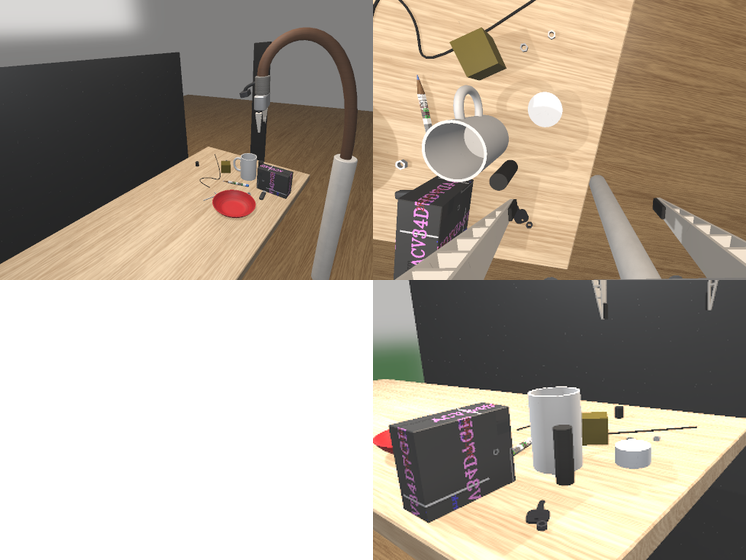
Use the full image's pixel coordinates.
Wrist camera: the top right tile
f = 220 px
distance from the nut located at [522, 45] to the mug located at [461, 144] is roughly 6.3 inches
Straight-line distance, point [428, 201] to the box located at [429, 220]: 0.8 inches.
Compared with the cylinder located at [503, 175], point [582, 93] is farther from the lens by 2.0 inches.
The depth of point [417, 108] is 12.9 inches.
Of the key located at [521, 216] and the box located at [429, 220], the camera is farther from the key.
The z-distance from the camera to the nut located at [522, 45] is 12.1 inches.
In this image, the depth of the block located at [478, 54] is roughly 10.8 inches.
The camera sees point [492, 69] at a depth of 11.4 inches.
